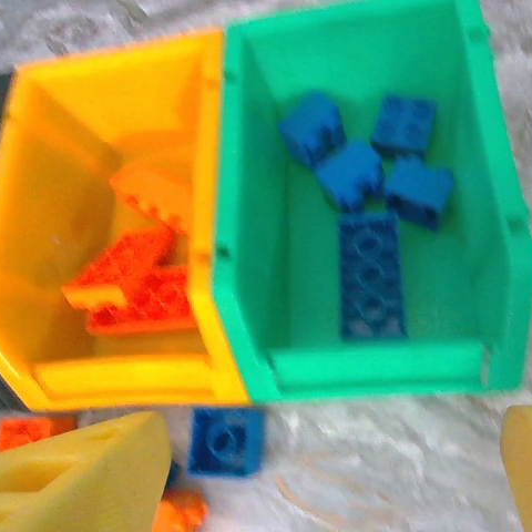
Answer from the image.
Input: How far should the fingers shift up or down, in the wrist frame, to be in line with the square blue brick at (403, 126)?
(A) down by 40 millimeters
(B) up by 40 millimeters
Output: B
Input: How far should the fingers shift up or down, in the wrist frame, to be in line with the green open-topped plastic bin at (359, 52)?
(A) down by 77 millimeters
(B) up by 77 millimeters
Output: B
Input: How far should the fingers shift up or down, in the wrist frame, to be in line with the yellow-orange bin at (87, 115)?
(A) up by 44 millimeters
(B) down by 44 millimeters
Output: A
Input: How far laterally do the gripper fingers have to travel to be aligned with the square blue brick at (403, 126)?
(A) left by 40 millimeters
(B) right by 40 millimeters
Output: B
Input: Ignoring left-right and up-down, how far ahead of the fingers along the gripper's pointing direction is the green open-topped plastic bin at (359, 52)?
(A) 176 millimeters
(B) 304 millimeters
Output: A
Input: How far ahead, along the approach direction, is the yellow-orange bin at (87, 115) from the gripper fingers?
(A) 127 millimeters
(B) 201 millimeters
Output: B
